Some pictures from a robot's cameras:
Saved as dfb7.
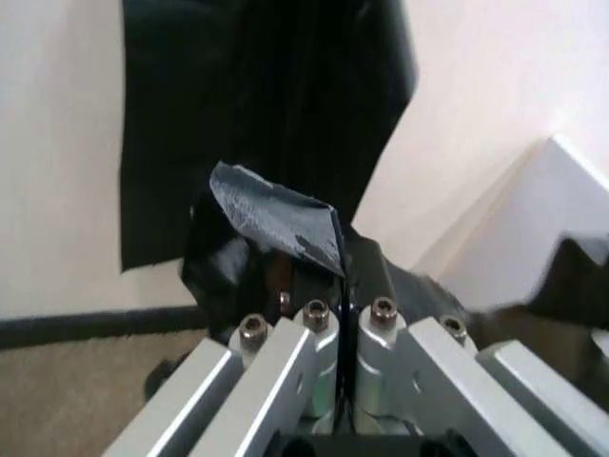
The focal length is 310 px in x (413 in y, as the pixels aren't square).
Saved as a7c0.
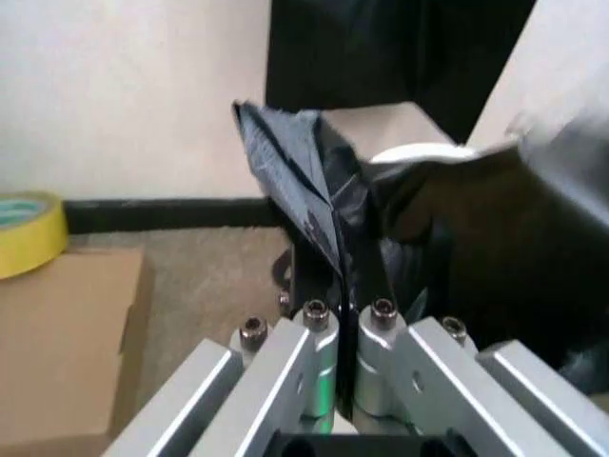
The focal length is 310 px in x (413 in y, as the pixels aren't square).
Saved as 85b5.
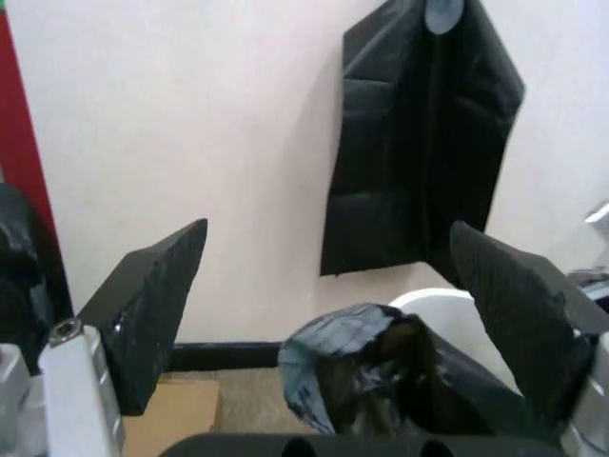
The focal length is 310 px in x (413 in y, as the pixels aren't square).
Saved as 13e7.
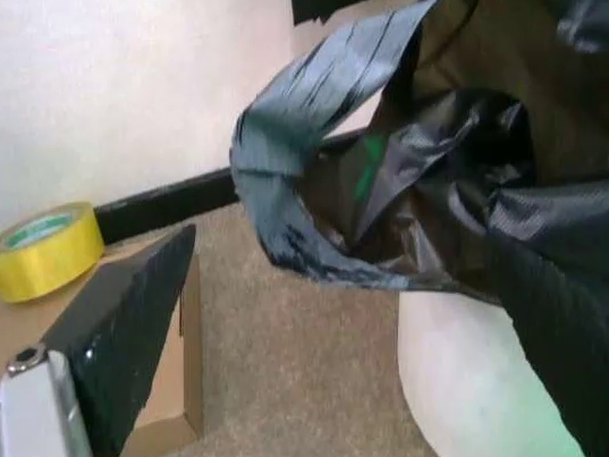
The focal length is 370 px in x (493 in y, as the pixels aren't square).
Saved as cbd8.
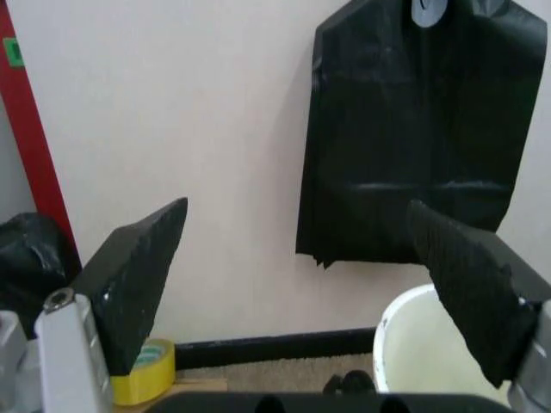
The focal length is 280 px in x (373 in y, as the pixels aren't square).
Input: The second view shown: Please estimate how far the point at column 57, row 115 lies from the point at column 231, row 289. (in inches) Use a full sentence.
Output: Taking depth into account, the point at column 57, row 115 and the point at column 231, row 289 are 11.6 inches apart.
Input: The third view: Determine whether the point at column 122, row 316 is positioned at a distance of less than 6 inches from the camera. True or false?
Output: true
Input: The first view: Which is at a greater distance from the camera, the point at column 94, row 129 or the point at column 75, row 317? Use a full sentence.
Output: Comparing the point at column 75, row 317 and the point at column 94, row 129, the more distant object is the point at column 75, row 317.
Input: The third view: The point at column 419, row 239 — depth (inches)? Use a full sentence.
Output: The range from the camera to the point at column 419, row 239 is 22.2 inches.
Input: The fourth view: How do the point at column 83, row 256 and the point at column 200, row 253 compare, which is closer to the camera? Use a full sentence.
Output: Depth-wise, of the point at column 83, row 256 and the point at column 200, row 253, the nearer is the point at column 83, row 256.
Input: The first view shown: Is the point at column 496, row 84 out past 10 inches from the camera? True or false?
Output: true
